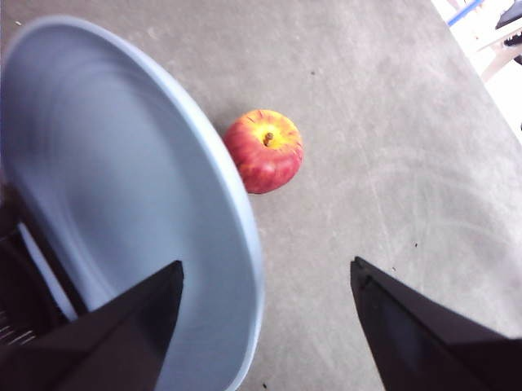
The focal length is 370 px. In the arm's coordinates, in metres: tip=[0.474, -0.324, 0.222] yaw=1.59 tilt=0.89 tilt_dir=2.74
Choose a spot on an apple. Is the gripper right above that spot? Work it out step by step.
Apple: at (263, 150)
Going straight down, the gripper lands at: (191, 316)
Gap right in the image ~ 0.064 m
Gap up in the image ~ 0.146 m
Image right, in the arm's axes = (cos(yaw), sin(yaw)) = (cos(1.59), sin(1.59)) = (-0.019, 1.000)
Image up, in the arm's axes = (-sin(yaw), cos(yaw)) = (-1.000, -0.019)
Move = gap right * image right + gap up * image up = 0.064 * (-0.019, 1.000) + 0.146 * (-1.000, -0.019) = (-0.147, 0.061) m
New position = tip + move = (0.474, -0.324) + (-0.147, 0.061) = (0.327, -0.263) m
Distance to move = sqrt((-0.147)**2 + 0.061**2) = 0.159 m
Lined up (within 0.02 m)? 0.159 >= 0.02, so no
